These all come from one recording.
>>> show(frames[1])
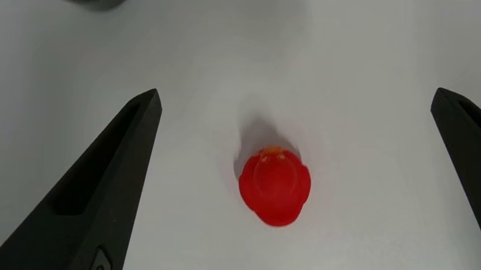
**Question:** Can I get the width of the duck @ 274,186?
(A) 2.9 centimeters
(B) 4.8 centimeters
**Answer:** B

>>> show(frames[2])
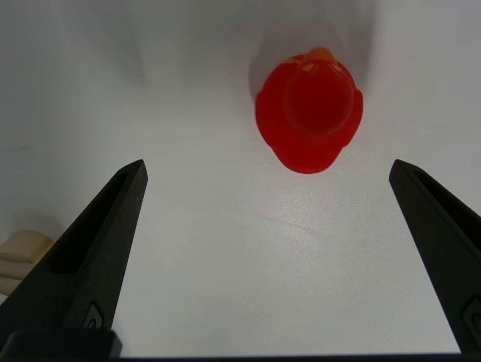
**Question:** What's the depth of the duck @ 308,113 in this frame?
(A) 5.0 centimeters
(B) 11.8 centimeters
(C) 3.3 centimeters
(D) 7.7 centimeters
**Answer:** B

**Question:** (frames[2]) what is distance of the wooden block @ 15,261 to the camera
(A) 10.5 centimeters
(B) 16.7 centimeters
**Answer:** B

